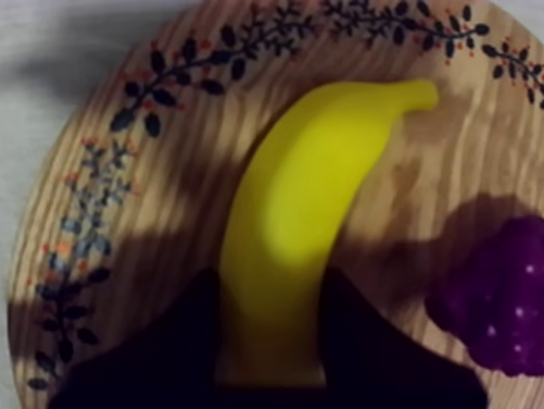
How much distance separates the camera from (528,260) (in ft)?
0.399

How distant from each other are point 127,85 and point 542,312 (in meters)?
0.157

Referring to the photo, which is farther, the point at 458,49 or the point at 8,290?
the point at 458,49

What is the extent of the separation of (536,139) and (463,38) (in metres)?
0.060

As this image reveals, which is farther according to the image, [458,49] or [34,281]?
[458,49]

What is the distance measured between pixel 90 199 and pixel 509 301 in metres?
0.138

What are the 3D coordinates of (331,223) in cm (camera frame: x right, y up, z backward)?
(1.8, -0.6, -12.5)

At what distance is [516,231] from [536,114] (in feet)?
0.235

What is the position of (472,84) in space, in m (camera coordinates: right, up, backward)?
(0.082, 0.050, -0.154)

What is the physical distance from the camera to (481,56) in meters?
0.153

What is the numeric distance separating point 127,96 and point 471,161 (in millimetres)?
134

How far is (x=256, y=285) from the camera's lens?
11.9 cm

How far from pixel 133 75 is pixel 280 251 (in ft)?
0.229

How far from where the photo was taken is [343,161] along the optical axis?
0.407 ft

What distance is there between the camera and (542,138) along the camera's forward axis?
16.6 cm

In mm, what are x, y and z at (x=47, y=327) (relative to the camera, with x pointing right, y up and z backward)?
(-74, -40, -121)

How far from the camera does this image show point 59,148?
117 mm

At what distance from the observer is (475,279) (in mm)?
127

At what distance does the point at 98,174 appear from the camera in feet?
0.401

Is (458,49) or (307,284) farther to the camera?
(458,49)

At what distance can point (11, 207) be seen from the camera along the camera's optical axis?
0.406 ft
